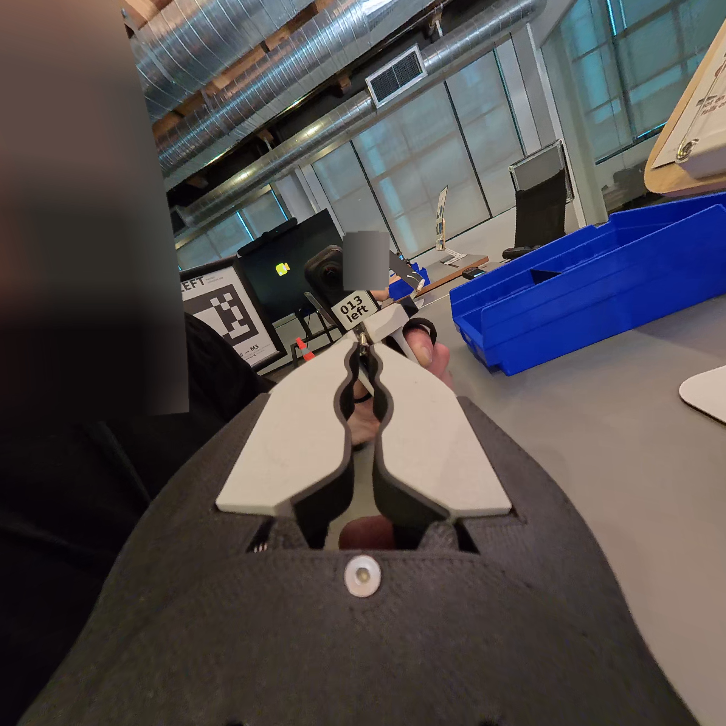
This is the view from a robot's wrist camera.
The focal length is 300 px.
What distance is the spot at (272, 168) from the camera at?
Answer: 4.15 m.
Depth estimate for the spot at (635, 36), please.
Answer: 3.84 m.
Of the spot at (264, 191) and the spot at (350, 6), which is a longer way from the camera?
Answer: The spot at (264, 191).
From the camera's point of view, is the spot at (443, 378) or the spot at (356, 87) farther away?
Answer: The spot at (356, 87).
